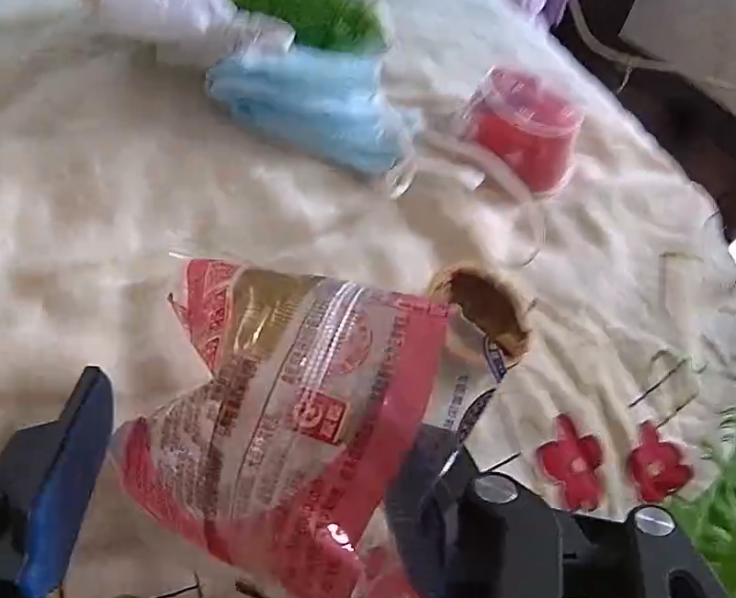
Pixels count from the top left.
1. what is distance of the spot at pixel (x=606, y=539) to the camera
Close to 80 millimeters.
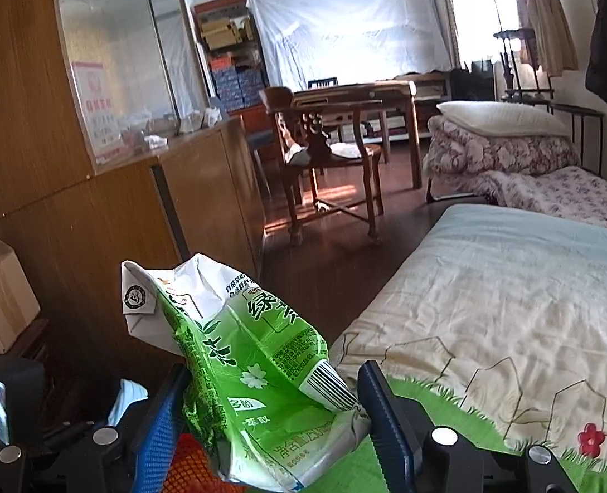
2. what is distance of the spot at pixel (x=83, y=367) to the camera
Close to 782 millimeters.
